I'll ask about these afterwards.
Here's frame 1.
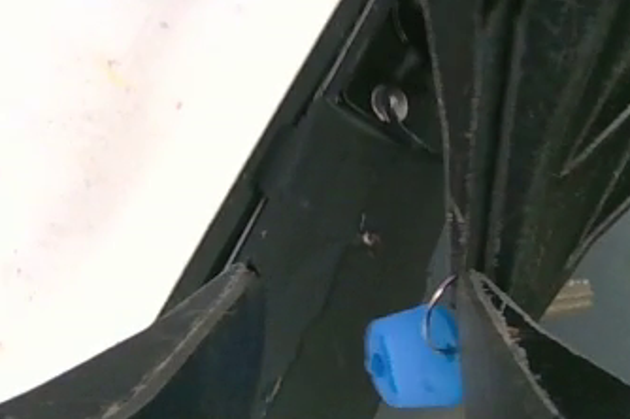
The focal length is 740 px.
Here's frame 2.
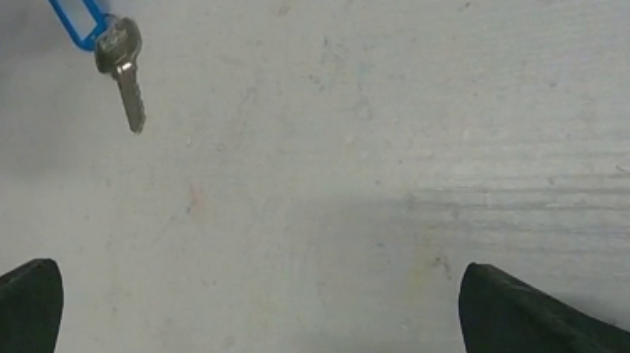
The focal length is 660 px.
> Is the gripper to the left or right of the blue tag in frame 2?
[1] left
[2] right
2
